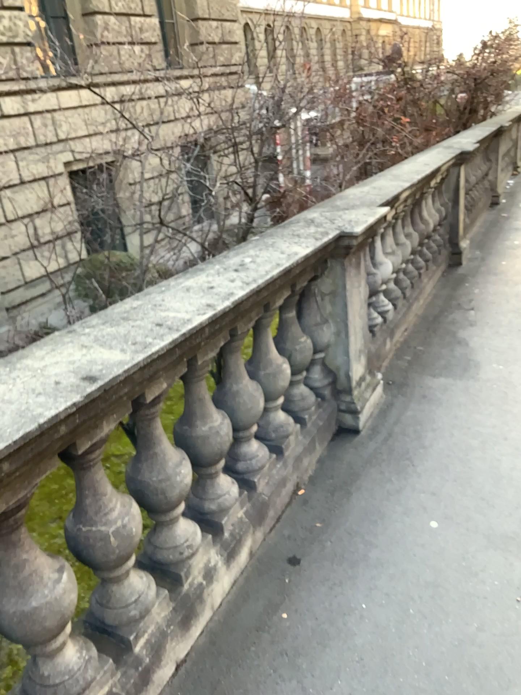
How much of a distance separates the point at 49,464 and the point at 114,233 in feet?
6.40

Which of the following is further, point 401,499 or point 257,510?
point 401,499

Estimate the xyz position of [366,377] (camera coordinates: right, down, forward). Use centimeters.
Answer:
(56, 20, 303)

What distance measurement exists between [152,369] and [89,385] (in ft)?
0.75

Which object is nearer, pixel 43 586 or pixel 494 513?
pixel 43 586

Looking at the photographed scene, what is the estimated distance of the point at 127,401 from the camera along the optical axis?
1.43m

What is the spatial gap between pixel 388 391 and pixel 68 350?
7.49 ft

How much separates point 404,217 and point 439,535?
261 centimetres

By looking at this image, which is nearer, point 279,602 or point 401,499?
point 279,602

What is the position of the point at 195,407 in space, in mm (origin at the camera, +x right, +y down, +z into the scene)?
(-208, 219, 1895)

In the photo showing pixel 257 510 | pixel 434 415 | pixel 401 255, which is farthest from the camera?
pixel 401 255

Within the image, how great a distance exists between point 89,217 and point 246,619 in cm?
195

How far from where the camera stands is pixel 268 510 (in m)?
2.29

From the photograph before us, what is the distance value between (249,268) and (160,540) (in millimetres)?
919

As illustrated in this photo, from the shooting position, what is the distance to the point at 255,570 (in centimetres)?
212

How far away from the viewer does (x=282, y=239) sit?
236cm

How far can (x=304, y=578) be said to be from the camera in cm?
206

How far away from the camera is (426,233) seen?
4.78 meters

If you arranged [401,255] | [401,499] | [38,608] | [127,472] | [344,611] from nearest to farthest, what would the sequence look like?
[38,608] < [127,472] < [344,611] < [401,499] < [401,255]

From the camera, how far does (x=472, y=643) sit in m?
1.77

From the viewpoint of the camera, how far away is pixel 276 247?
7.38 ft

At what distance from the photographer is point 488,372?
3.40 meters

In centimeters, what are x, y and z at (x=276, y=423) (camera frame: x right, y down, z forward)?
(7, 35, 246)
